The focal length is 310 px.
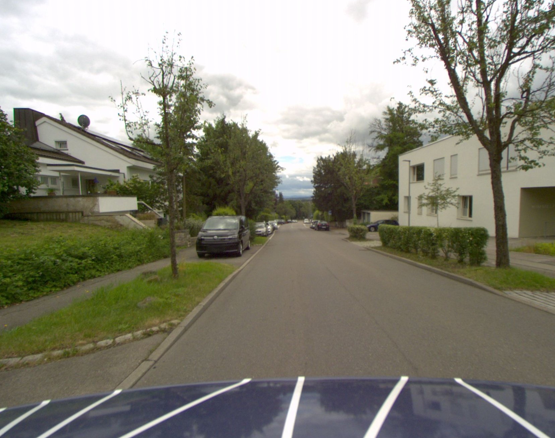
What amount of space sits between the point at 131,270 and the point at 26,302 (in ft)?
12.1

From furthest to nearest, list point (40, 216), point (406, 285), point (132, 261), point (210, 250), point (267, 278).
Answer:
point (40, 216) → point (210, 250) → point (132, 261) → point (267, 278) → point (406, 285)

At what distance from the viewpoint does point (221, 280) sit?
8.05m

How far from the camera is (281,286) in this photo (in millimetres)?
7786

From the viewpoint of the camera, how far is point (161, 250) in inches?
542

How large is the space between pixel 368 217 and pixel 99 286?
39.4 meters

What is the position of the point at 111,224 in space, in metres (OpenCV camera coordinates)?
(-7.78, 0.26, 15.29)

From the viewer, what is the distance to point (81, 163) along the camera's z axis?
23.1 meters

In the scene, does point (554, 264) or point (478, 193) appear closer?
point (554, 264)

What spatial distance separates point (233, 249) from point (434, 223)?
74.3 feet

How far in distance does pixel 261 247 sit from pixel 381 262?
350 inches

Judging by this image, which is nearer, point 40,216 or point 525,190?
point 40,216

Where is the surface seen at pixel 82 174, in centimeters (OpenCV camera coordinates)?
(-1201, -276, 2027)

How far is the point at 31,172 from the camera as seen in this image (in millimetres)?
12979

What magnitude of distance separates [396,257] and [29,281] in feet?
38.6

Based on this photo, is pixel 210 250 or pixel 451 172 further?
pixel 451 172

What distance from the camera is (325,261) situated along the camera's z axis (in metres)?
11.9

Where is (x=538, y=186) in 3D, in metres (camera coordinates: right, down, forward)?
(14.50, -1.79, 15.79)

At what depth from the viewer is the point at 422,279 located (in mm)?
8176

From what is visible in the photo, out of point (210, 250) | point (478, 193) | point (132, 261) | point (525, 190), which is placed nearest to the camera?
point (132, 261)

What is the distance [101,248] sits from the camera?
9513 millimetres

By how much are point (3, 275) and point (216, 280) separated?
14.2ft

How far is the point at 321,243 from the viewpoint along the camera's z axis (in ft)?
68.4
